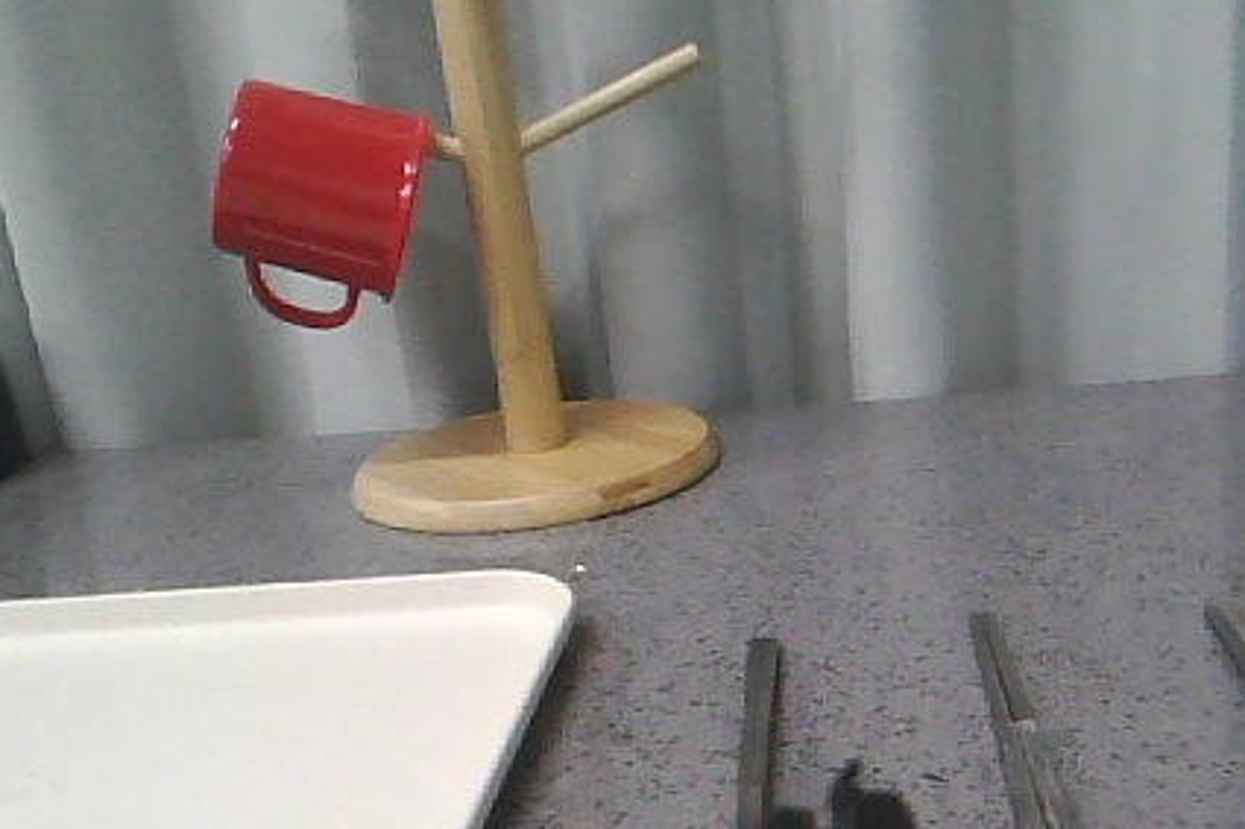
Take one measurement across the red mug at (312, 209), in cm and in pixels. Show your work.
Actual size ≈ 6.8 cm
Edge pixels: (215, 189), (407, 230)
Apparent size = sqrt((407 - 215)^2 + (230 - 189)^2) = 196 px
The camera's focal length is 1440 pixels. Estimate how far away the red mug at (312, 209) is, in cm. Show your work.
Depth = focal length * actual size / apparent size = 1440 * 6.8 / 196 = 50.0 cm
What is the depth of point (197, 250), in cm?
69.2
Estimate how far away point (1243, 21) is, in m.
0.62
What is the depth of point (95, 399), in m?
0.70
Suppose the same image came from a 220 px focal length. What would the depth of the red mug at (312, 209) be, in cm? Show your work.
Depth = focal length * actual size / apparent size = 220 * 6.8 / 196 = 7.6 cm
